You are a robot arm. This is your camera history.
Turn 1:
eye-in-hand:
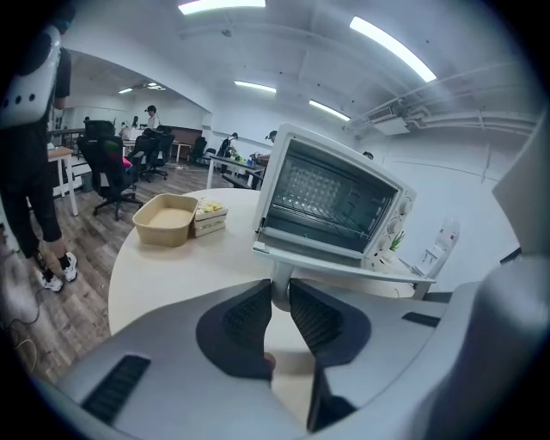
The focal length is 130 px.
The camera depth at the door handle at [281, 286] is 103 mm.
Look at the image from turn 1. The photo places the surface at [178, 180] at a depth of 2434 mm.
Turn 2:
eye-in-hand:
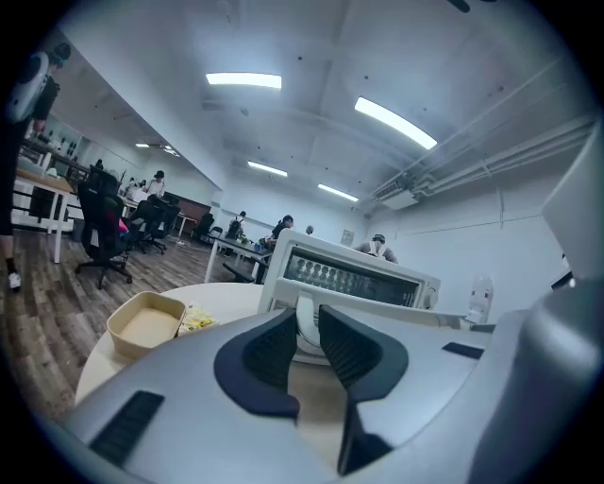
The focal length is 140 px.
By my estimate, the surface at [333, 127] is 2314 mm from the camera.
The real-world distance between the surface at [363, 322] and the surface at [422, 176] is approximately 3472 mm.
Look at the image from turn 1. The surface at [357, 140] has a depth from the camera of 3913 mm.
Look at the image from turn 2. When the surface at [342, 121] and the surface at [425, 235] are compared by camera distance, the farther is the surface at [425, 235].
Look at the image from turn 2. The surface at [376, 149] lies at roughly 2435 mm from the camera.
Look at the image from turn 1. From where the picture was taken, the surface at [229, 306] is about 63 mm away.
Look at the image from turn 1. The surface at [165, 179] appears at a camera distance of 2250 mm.
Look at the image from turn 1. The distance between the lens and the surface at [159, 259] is 170 mm.
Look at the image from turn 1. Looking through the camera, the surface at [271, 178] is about 263 mm away.
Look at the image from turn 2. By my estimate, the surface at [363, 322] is 71 mm from the camera.
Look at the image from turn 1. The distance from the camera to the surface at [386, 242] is 318 mm.
